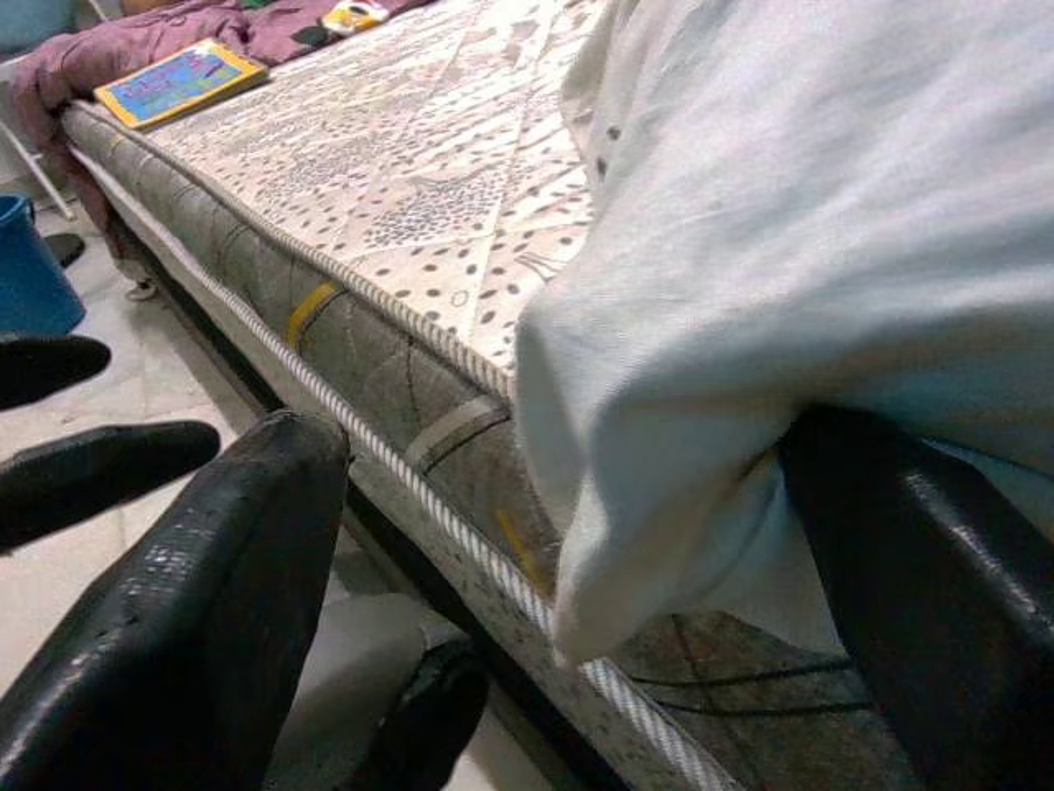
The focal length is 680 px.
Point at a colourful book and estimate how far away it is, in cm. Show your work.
Position in the image: (173, 83)
Opposite edges: (113, 113), (244, 57)
Span in pixels = √((244 - 113)² + (113 - 57)²) = 142 px
Actual span ≈ 17.8 cm
Distance = focal length × actual span / span in pixels = 680 × 17.8 / 142 = 85.2 cm
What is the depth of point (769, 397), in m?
0.084
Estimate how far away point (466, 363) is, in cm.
25.5
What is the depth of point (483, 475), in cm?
23.7
